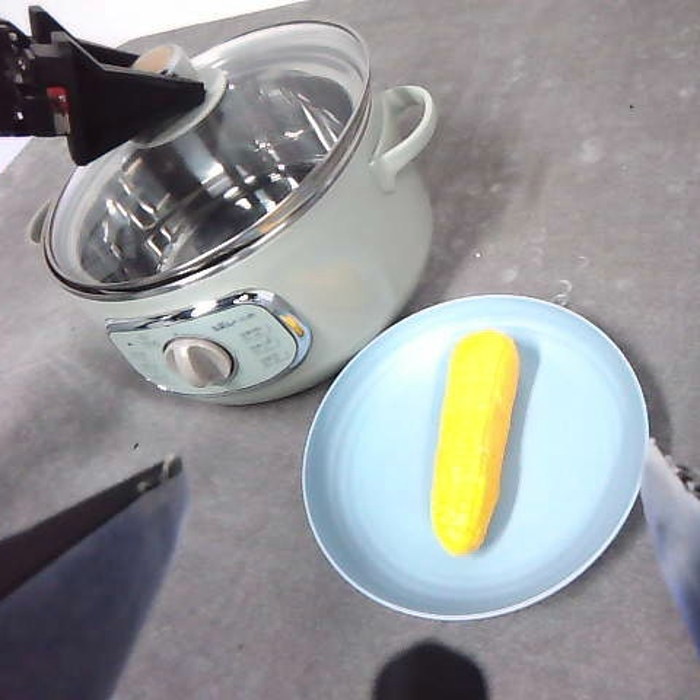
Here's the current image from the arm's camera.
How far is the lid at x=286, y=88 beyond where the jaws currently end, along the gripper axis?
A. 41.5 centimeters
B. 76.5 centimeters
A
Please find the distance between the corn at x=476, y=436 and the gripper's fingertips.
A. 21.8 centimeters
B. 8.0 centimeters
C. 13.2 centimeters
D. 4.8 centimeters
A
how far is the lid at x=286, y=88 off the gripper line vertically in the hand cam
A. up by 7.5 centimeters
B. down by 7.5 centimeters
A
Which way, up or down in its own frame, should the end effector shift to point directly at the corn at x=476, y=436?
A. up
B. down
B
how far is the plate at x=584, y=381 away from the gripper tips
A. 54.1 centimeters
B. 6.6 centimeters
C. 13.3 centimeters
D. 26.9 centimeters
D
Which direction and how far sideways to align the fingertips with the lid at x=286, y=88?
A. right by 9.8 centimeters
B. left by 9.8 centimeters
B
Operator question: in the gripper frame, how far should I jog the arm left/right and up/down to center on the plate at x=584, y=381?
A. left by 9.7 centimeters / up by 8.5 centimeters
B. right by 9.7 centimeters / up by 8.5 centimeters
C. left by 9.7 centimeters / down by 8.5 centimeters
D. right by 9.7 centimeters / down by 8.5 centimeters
D
